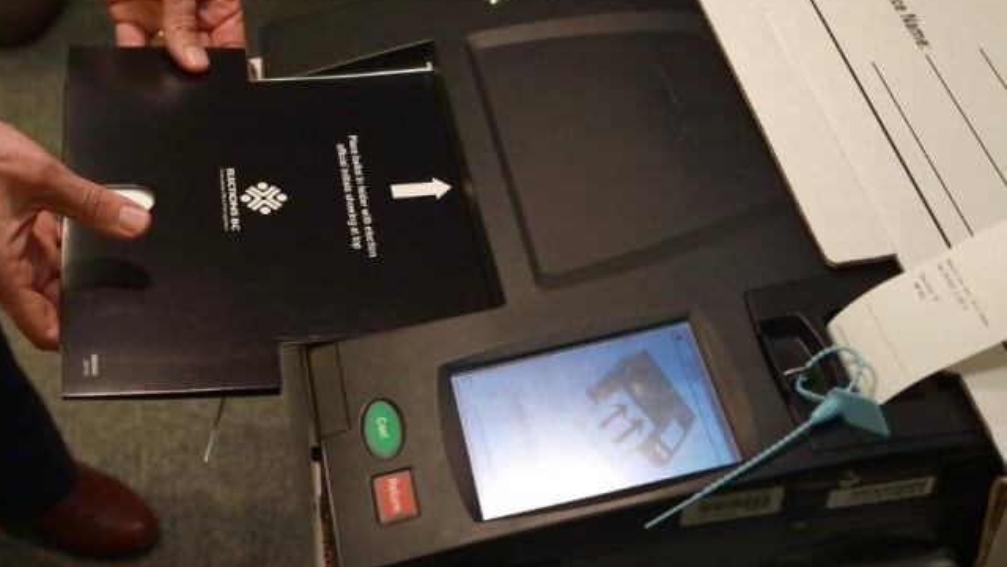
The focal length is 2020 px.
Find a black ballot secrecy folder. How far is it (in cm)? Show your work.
Location: (257, 221)
Endpoints: (62, 255), (464, 186)
Size in the image = √((464 - 62)² + (255 - 186)²) = 408 px
Actual size ≈ 24.3 cm
Depth = focal length × actual size / size in the image = 2020 × 24.3 / 408 = 120.3 cm
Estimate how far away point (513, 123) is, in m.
1.24
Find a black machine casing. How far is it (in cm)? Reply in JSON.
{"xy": [601, 259], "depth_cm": 115.9}
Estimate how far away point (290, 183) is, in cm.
122.6
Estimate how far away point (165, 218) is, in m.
1.21
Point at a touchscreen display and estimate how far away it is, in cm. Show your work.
Location: (589, 419)
Endpoints: (466, 441), (715, 397)
Size in the image = √((715 - 466)² + (441 - 397)²) = 253 px
Actual size ≈ 13.9 cm
Depth = focal length × actual size / size in the image = 2020 × 13.9 / 253 = 111.0 cm
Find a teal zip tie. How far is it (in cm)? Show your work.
Location: (818, 415)
Endpoints: (645, 528), (866, 367)
Size in the image = √((866 - 645)² + (528 - 367)²) = 273 px
Actual size ≈ 14.5 cm
Depth = focal length × actual size / size in the image = 2020 × 14.5 / 273 = 107.3 cm
